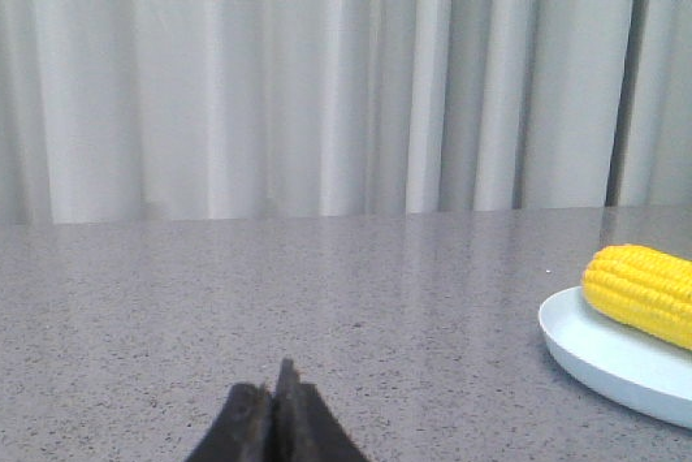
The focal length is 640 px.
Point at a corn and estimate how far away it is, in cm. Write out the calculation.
Pixel: (638, 285)
Edge pixels: (632, 326), (656, 250)
Apparent span = sqrt((656 - 632)^2 + (326 - 250)^2) = 80 px
Physical span: about 5.0 cm
Distance = focal length * physical span / apparent span = 640 * 5.0 / 80 = 40.0 cm
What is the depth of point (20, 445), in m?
0.299
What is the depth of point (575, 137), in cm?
76.0
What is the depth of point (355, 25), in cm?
69.2
